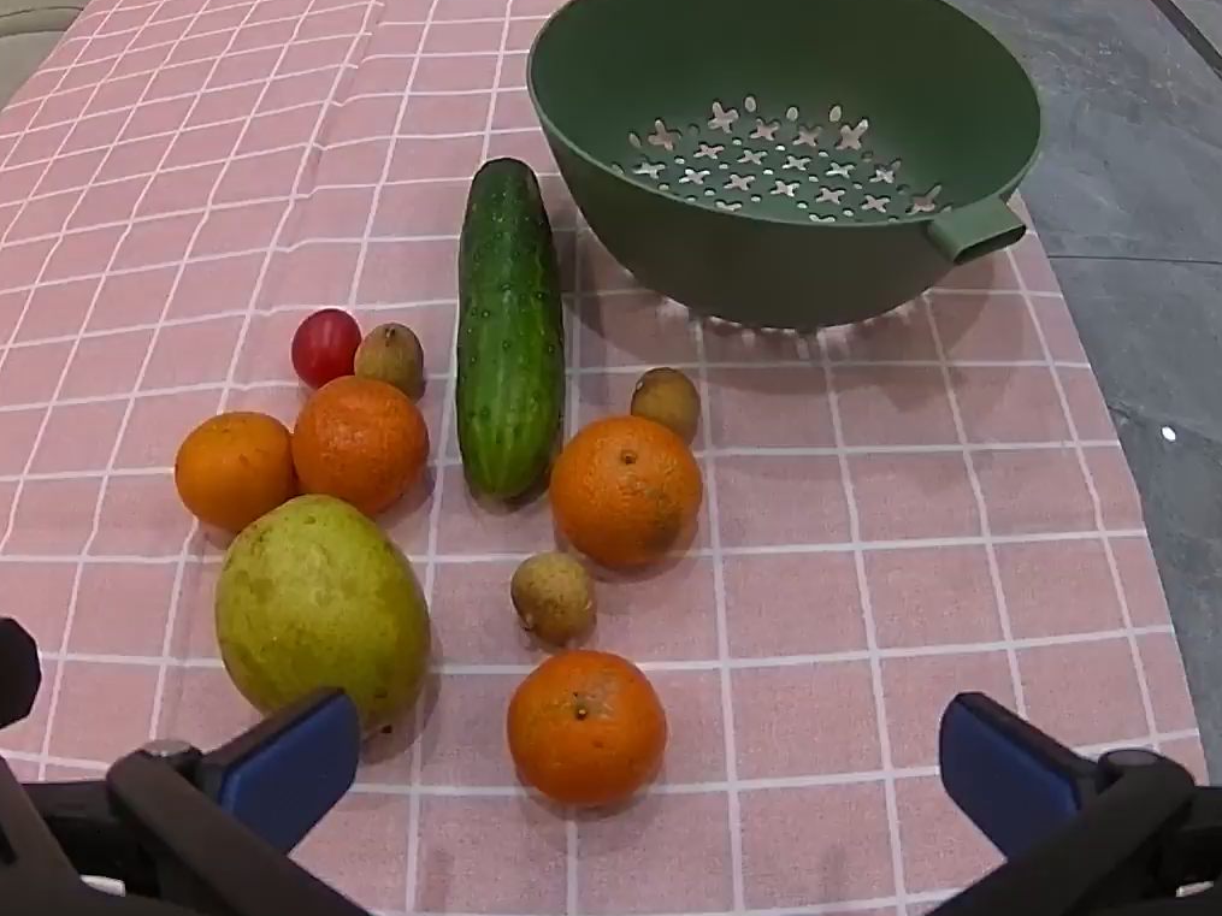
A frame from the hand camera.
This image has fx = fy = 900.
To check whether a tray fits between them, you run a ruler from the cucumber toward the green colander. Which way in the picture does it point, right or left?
Right.

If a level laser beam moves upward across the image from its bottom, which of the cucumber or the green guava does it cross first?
The green guava.

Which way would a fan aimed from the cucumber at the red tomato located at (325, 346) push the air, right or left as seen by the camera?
Left.

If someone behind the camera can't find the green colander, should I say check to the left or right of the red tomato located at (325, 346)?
Right.

